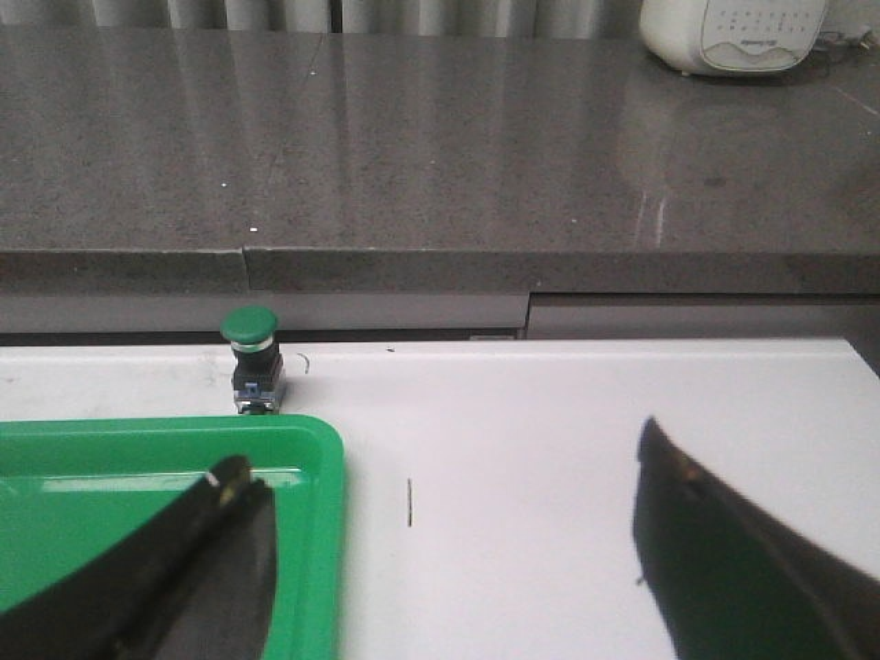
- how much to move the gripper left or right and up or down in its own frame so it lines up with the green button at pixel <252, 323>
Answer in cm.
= left: 13.3; down: 10.1
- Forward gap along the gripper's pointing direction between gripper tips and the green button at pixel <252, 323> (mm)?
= 341
